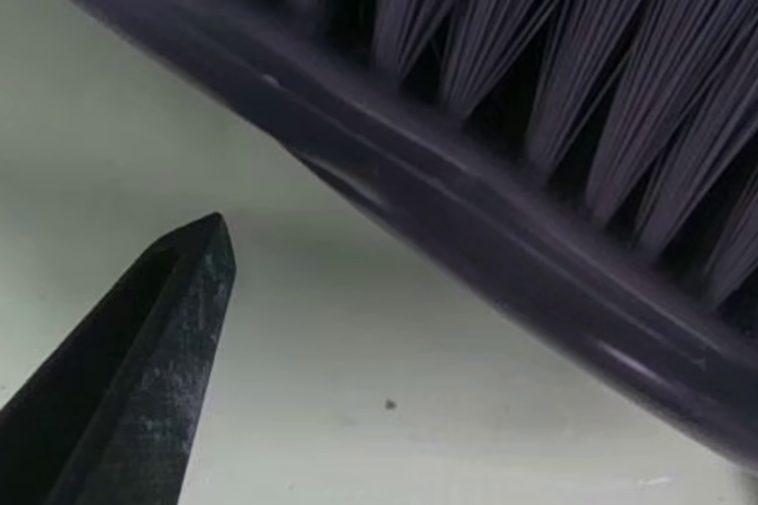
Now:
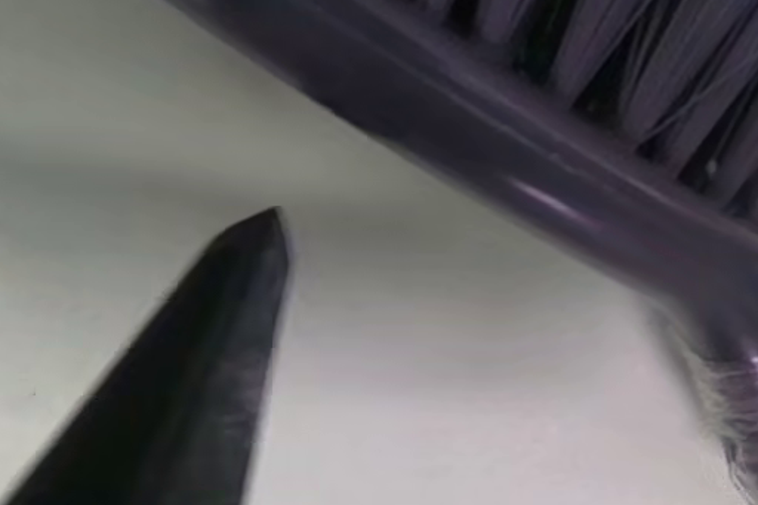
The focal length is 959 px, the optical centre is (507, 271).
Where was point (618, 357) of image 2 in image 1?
out of view
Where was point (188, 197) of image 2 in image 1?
[309, 334]
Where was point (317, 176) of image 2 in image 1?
[435, 322]
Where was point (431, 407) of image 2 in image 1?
out of view
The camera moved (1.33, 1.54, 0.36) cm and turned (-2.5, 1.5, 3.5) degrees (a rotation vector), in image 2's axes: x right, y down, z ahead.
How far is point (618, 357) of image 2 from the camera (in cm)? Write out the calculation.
Match in image 1: out of view, so can't triangulate
Depth by eye ~ 15.1 cm
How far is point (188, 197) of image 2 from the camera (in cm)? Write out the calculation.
Match in image 1: (309, 334)
Lens distortion: small
With the camera's turn undone = (309, 334) rotated by (2.5, -1.5, -3.5) degrees = (286, 305)
Parallax in y = 305 - 197 = 108 px
Pixels from centre = 305 - 271 = 34 px
Depth = (focal length * move down - pixels from centre * move ahead) / parallax = (959 * 1.54 - 34 * 0.36) / 108 = (1476.86 - 12.24) / 108 = 1464.62 / 108 = 13.6 cm
